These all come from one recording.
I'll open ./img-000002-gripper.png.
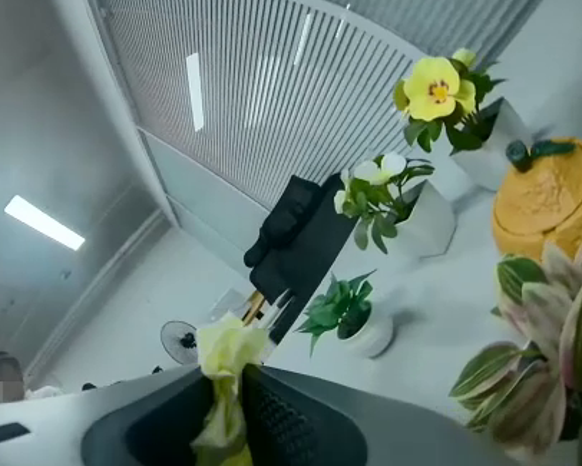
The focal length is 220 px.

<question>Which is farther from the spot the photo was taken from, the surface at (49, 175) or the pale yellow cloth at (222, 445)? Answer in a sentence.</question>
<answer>In terms of distance to the camera, between the surface at (49, 175) and the pale yellow cloth at (222, 445) the larger belongs to the surface at (49, 175).</answer>
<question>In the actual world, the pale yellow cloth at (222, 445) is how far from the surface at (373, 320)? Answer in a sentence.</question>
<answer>The actual distance between the pale yellow cloth at (222, 445) and the surface at (373, 320) is close to 0.18m.</answer>
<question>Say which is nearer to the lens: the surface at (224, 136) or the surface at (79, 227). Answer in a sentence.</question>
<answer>Of the surface at (224, 136) and the surface at (79, 227), the shallower in depth is the surface at (224, 136).</answer>
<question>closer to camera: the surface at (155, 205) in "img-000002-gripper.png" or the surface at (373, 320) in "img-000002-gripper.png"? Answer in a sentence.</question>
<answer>The nearer to the camera, of the surface at (155, 205) in "img-000002-gripper.png" and the surface at (373, 320) in "img-000002-gripper.png", is the surface at (373, 320) in "img-000002-gripper.png".</answer>
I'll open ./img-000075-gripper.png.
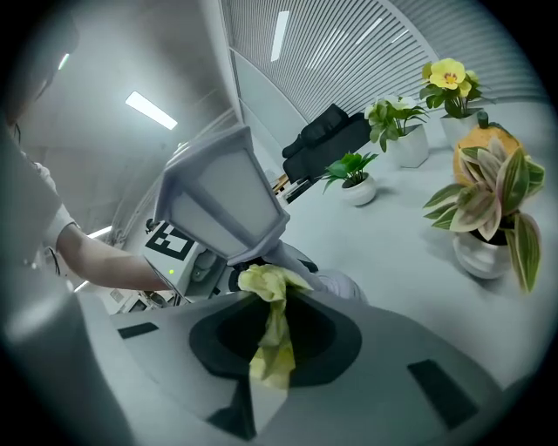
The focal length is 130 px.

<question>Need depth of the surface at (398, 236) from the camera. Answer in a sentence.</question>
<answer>The distance between the camera and the surface at (398, 236) comes out to 0.12m.</answer>
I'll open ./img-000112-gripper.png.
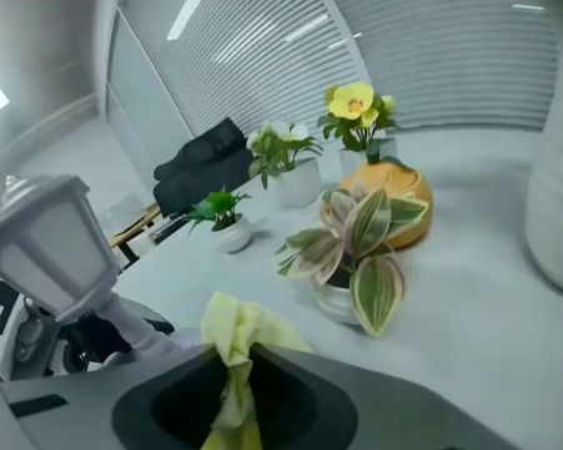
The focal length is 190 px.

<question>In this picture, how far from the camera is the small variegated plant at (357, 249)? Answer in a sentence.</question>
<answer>The small variegated plant at (357, 249) lies at roughly 0.10m from the camera.</answer>
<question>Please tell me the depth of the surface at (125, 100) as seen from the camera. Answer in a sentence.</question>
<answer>The depth of the surface at (125, 100) is 1.43m.</answer>
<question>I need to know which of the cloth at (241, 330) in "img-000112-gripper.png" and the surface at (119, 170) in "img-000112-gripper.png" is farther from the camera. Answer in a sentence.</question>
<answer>Of the pair the cloth at (241, 330) in "img-000112-gripper.png" and the surface at (119, 170) in "img-000112-gripper.png", the one farther out is the surface at (119, 170) in "img-000112-gripper.png".</answer>
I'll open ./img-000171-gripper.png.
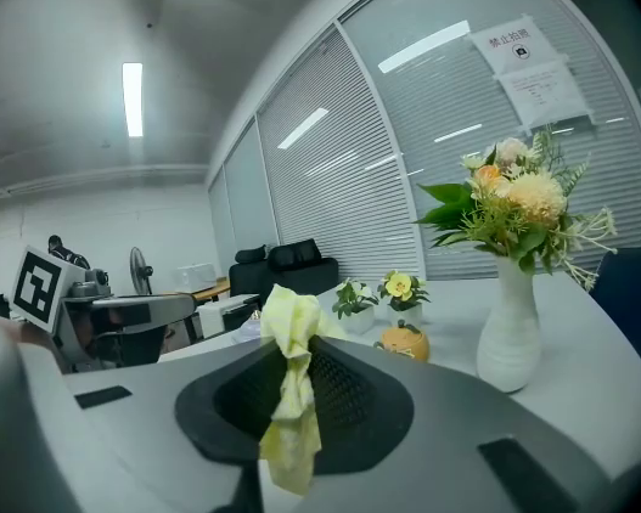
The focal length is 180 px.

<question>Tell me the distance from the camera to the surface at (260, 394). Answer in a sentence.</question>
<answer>The distance between the lens and the surface at (260, 394) is 0.08m.</answer>
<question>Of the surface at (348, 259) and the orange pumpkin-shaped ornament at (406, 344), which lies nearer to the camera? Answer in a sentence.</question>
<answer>In the comparison between the surface at (348, 259) and the orange pumpkin-shaped ornament at (406, 344), the closer to the camera is the orange pumpkin-shaped ornament at (406, 344).</answer>
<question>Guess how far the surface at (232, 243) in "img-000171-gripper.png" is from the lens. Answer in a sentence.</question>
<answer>Relative to the camera, the surface at (232, 243) in "img-000171-gripper.png" sits at a depth of 2.42m.</answer>
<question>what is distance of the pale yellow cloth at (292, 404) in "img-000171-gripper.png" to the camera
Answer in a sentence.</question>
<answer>The camera sees the pale yellow cloth at (292, 404) in "img-000171-gripper.png" at a depth of 0.09m.</answer>
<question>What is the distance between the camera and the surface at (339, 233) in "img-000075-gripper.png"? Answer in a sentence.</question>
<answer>The surface at (339, 233) in "img-000075-gripper.png" sits 0.21m from the camera.</answer>
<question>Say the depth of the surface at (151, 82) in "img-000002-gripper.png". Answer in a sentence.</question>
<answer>The depth of the surface at (151, 82) in "img-000002-gripper.png" is 0.98m.</answer>
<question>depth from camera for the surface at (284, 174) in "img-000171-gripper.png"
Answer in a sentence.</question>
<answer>The z-distance from the camera to the surface at (284, 174) in "img-000171-gripper.png" is 1.36m.</answer>
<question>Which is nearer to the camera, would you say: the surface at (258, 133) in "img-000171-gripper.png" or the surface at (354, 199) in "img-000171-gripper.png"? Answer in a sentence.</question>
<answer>Out of the surface at (258, 133) in "img-000171-gripper.png" and the surface at (354, 199) in "img-000171-gripper.png", closest to the camera is the surface at (354, 199) in "img-000171-gripper.png".</answer>
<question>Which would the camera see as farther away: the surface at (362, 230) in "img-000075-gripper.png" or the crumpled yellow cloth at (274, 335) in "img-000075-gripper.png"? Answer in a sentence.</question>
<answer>Seen from the camera, of the surface at (362, 230) in "img-000075-gripper.png" and the crumpled yellow cloth at (274, 335) in "img-000075-gripper.png" the further one is the surface at (362, 230) in "img-000075-gripper.png".</answer>
